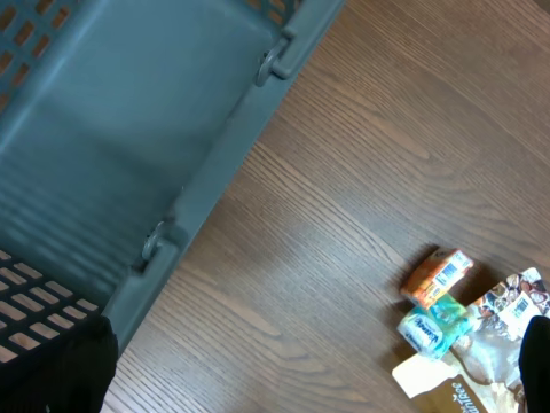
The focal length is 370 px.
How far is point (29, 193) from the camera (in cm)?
39.6
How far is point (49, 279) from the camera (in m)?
0.38
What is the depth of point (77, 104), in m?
0.41
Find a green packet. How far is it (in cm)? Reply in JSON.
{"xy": [431, 327], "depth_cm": 41.9}
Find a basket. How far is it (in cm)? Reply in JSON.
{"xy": [105, 99], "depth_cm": 40.9}
